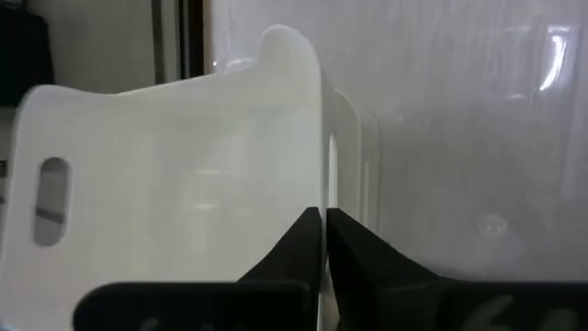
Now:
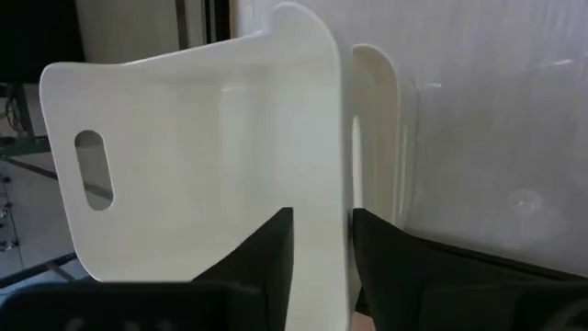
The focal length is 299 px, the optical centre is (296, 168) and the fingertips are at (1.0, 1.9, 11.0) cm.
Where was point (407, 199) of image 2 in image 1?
[372, 226]
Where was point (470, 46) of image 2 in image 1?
[427, 83]
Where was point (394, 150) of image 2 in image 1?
[359, 180]
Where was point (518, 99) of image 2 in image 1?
[474, 131]
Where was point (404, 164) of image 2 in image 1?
[369, 192]
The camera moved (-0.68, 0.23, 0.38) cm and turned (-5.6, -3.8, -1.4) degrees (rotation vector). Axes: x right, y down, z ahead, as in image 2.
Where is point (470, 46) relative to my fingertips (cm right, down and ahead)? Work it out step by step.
In image 1: (427, 83)
Lens distortion: small, but the parallax is too slight for a reliable depth
Estimated depth ≈ 19.5 cm
Right of the camera ≈ 11.5 cm
Down from the camera ≈ -8.1 cm
Offset = (right, down, depth) − fingertips = (11.5, -8.1, 19.5) − (1.0, 1.9, 11.0) = (10.5, -10.0, 8.5) cm
Between the fingers? no
